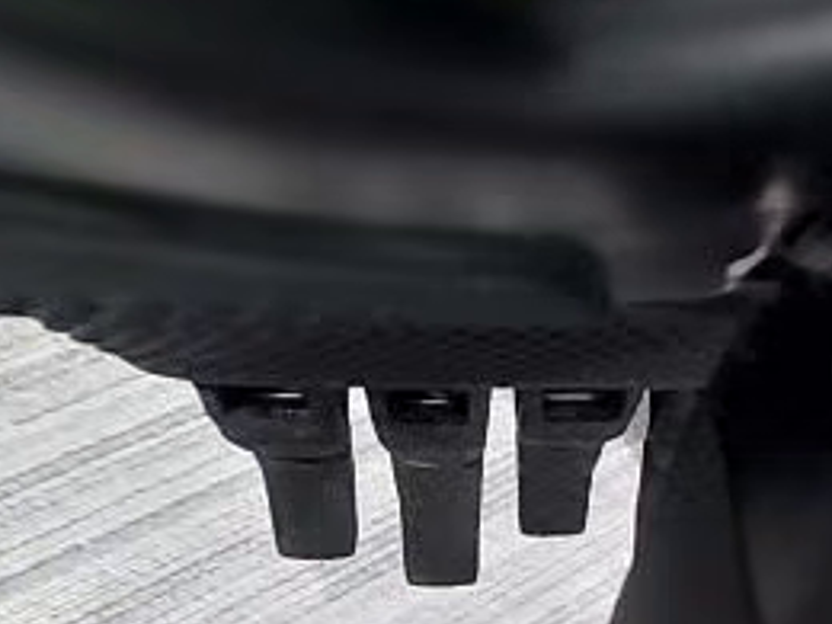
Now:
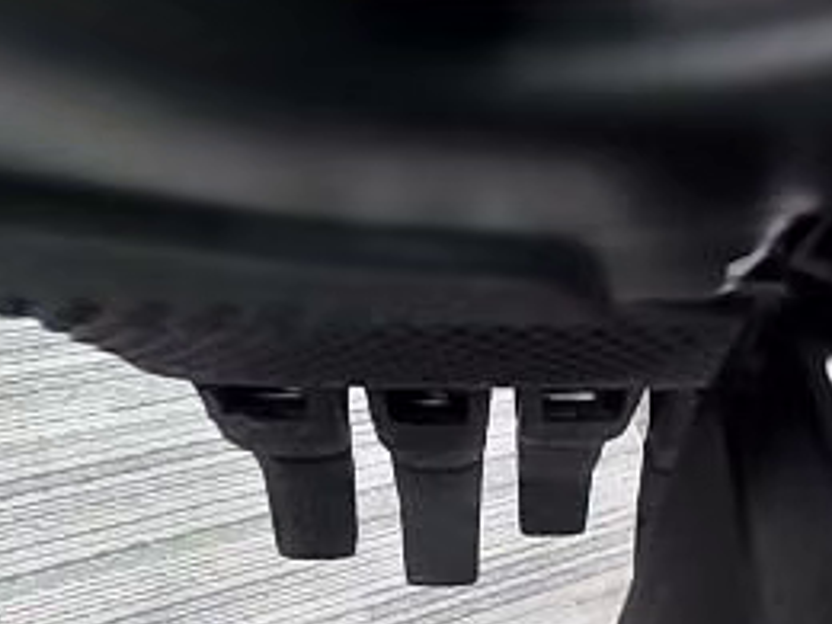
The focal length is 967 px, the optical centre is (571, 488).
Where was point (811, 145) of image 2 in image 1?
on the gripper
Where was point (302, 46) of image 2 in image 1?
on the gripper
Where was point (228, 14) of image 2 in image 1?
on the gripper
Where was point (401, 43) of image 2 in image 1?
on the gripper
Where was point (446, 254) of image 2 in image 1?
on the gripper
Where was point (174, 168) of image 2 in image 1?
on the gripper
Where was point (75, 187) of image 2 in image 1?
on the gripper
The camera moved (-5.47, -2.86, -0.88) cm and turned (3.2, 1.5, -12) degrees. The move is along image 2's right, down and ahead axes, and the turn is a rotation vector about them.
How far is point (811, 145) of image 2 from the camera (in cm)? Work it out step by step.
Match in image 1: it moves with the camera, so can't triangulate
Estimated depth ≈ 5.6 cm
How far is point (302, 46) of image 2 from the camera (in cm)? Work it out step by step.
Match in image 1: it moves with the camera, so can't triangulate
Estimated depth ≈ 5.2 cm
